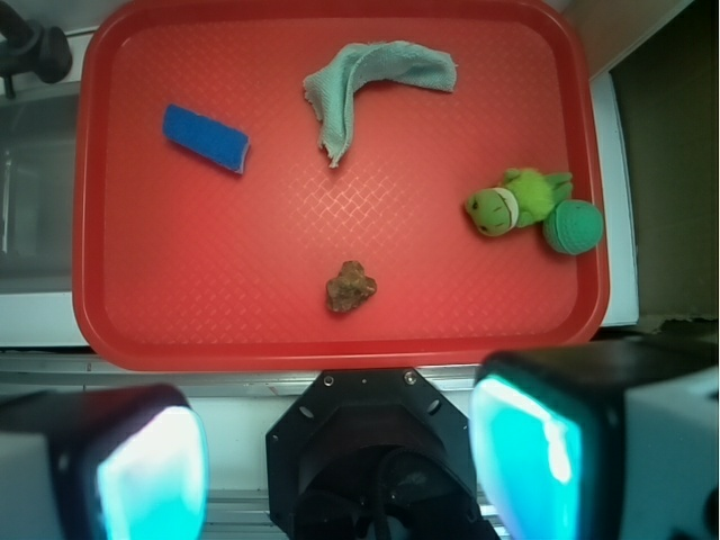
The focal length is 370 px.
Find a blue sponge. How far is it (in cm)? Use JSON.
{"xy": [205, 137], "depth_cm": 26.6}
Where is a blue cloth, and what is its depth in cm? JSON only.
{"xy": [366, 78], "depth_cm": 26.9}
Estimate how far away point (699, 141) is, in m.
0.23
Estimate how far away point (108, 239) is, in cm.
27.1
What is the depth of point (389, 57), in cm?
25.7
